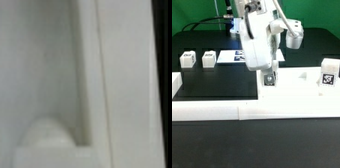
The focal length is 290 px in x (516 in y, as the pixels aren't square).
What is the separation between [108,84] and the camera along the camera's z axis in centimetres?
11.4

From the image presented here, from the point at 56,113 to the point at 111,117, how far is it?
3.2 cm

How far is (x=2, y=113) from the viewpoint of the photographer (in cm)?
13.3

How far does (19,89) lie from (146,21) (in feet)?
0.193

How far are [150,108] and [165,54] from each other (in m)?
0.035

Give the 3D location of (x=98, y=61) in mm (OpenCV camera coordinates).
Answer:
(6, -5, 113)

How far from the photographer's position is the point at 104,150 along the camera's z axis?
0.115 metres

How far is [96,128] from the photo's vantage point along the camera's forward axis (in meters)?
0.115

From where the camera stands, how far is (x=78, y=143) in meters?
0.139

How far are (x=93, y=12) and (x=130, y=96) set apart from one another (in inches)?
0.92

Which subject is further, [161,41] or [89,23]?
[161,41]

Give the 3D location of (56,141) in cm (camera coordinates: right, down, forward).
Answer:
(-1.2, 1.4, 12.3)

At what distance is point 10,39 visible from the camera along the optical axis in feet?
0.431

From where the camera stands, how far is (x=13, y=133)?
13.4 cm

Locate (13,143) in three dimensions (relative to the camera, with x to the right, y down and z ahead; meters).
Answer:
(-0.033, 0.016, 0.134)

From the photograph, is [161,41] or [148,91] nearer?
[148,91]

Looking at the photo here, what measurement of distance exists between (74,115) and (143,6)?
4.4 centimetres

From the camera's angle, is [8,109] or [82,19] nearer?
[82,19]

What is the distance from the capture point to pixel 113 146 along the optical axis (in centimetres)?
11.6

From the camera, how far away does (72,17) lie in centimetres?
12.8

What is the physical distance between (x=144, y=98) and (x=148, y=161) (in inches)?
0.56
